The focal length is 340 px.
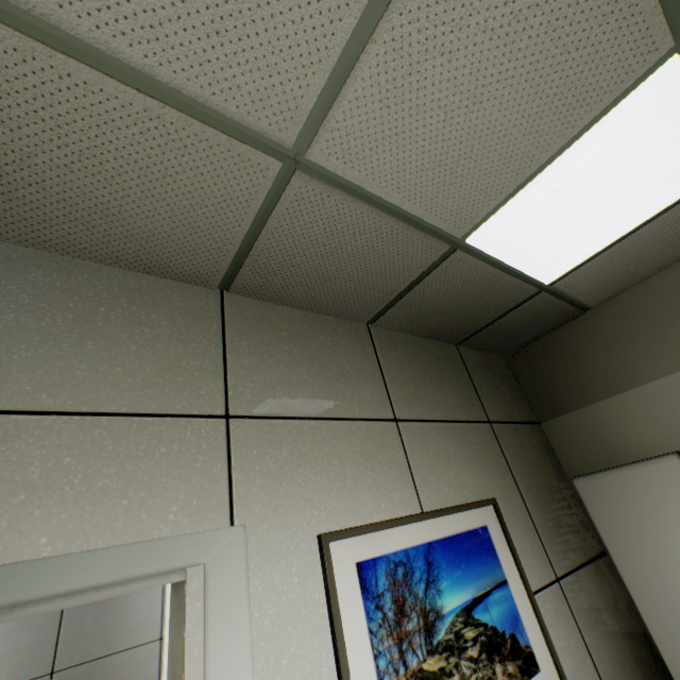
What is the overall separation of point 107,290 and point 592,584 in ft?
10.9

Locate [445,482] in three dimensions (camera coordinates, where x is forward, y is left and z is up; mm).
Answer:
(1975, -614, -830)

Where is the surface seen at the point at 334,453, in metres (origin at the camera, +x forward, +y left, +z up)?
(1.65, 0.03, -0.55)

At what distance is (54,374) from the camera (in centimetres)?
117

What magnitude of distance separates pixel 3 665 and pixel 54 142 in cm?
401

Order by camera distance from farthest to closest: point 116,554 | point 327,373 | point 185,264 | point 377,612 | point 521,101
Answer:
point 327,373 > point 185,264 > point 377,612 > point 521,101 > point 116,554

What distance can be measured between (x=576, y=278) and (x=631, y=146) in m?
1.04

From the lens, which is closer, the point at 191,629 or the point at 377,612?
the point at 191,629

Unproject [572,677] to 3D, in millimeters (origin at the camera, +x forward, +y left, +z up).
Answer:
(1754, -1198, -1740)

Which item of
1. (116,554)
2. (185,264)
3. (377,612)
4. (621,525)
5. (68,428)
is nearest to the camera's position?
(116,554)

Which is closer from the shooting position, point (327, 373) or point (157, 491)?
point (157, 491)

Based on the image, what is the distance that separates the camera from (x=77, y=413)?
1148mm

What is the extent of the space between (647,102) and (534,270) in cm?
98

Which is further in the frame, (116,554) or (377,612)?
(377,612)

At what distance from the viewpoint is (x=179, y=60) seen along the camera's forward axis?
3.11 ft

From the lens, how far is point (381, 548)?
1.51 m

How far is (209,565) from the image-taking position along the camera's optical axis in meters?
1.13

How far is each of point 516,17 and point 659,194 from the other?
1428 millimetres

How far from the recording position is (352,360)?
2.07 meters

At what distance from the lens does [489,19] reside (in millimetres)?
1011

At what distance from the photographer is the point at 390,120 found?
120 cm

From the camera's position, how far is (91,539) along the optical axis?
101 centimetres

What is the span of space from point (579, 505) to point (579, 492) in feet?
2.06
